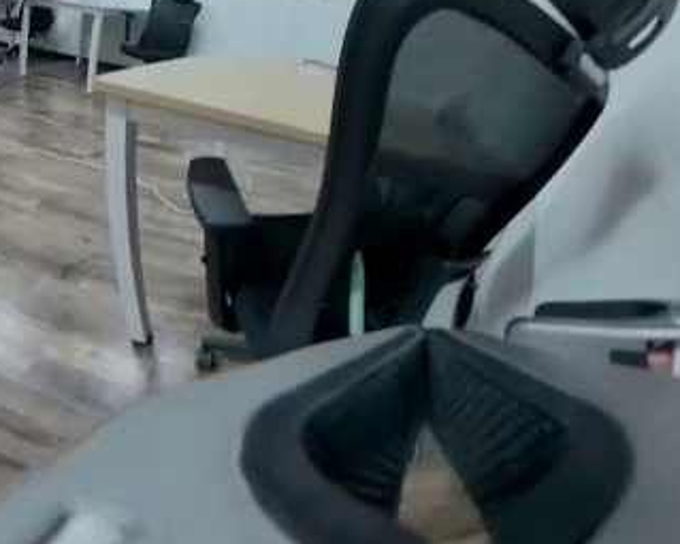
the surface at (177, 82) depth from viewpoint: 63.5 cm.
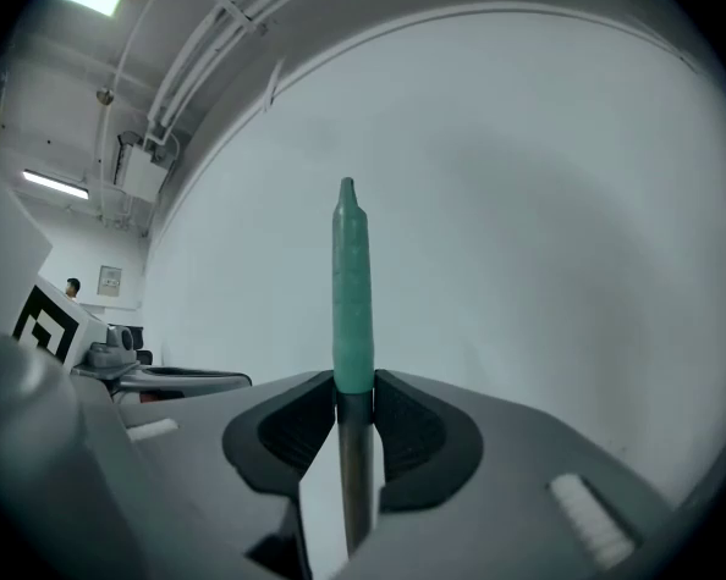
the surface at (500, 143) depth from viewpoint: 18.9 cm.
